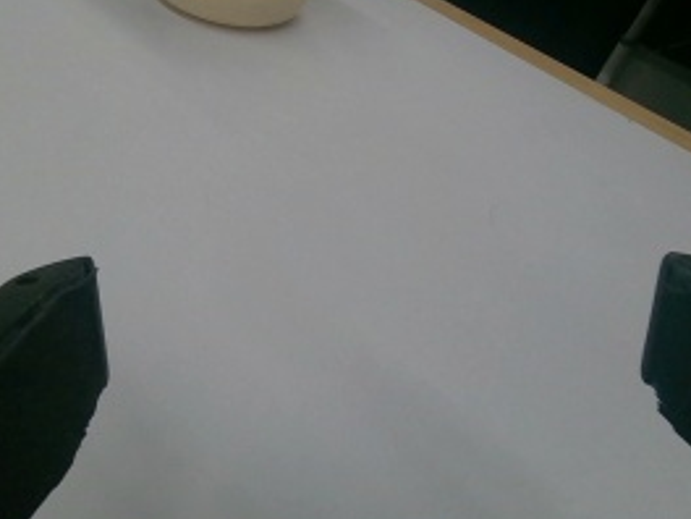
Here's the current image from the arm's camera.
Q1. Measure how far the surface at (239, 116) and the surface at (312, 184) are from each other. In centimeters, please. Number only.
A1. 5.7

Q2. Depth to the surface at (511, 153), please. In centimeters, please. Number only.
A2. 32.4

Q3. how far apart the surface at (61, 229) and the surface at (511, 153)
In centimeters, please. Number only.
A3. 23.7

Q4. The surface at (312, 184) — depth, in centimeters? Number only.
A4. 25.3

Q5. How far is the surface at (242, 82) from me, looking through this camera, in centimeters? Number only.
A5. 29.8

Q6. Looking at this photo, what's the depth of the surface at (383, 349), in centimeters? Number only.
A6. 19.9

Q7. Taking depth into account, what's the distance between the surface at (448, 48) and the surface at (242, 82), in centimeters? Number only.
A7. 18.3

